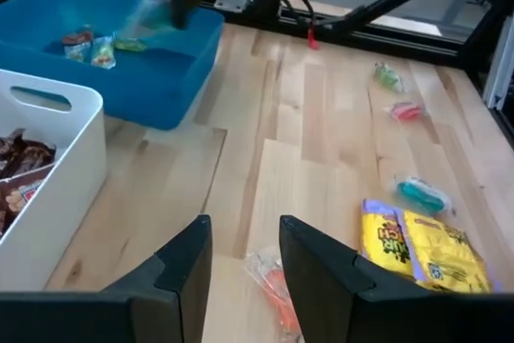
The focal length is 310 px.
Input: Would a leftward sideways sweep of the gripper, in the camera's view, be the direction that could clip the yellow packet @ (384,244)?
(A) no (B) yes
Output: A
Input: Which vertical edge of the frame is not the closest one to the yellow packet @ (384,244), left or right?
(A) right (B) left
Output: B
